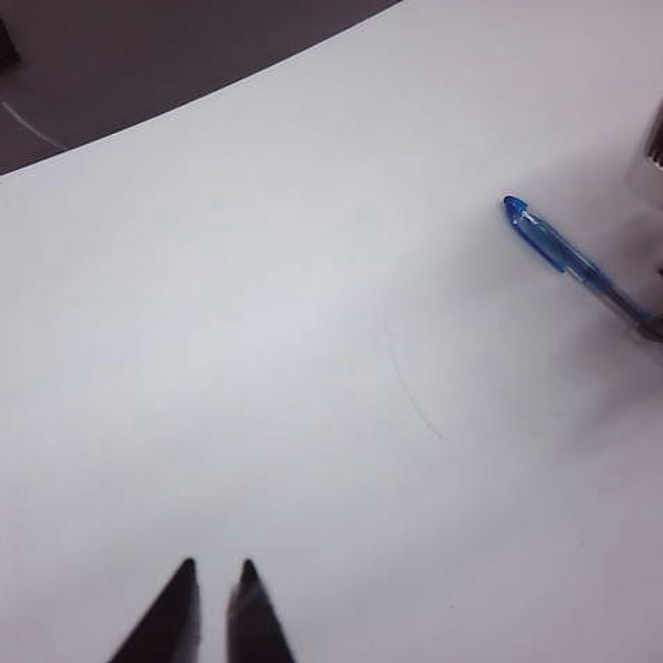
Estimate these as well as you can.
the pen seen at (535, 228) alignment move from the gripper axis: 16 cm right; 4 cm down.
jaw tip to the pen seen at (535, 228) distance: 33 cm.
